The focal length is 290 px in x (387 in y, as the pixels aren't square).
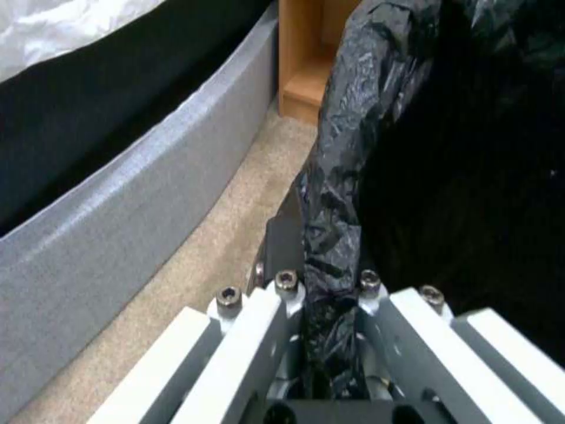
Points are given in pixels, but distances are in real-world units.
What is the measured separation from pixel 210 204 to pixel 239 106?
181mm

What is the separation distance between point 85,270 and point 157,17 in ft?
1.022

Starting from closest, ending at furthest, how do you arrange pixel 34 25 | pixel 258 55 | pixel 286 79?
pixel 34 25 < pixel 258 55 < pixel 286 79

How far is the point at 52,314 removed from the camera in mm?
398

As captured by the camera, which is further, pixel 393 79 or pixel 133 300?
pixel 133 300

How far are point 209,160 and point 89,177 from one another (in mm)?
218

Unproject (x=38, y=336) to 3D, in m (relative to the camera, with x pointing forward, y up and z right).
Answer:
(0.393, -0.130, -0.336)

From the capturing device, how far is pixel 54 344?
416mm

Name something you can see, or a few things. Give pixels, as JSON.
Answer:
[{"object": "black bag", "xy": [365, 118]}]

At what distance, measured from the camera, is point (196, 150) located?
0.541 m

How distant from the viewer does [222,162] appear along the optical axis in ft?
2.073

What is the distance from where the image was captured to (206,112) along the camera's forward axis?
21.34 inches

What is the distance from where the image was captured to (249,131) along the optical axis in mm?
728

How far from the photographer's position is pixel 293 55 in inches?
31.60

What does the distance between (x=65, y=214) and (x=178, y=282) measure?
8.15 inches

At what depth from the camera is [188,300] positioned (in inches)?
20.40

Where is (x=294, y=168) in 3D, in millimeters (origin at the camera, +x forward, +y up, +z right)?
(723, 82, 34)

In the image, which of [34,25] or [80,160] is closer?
[34,25]
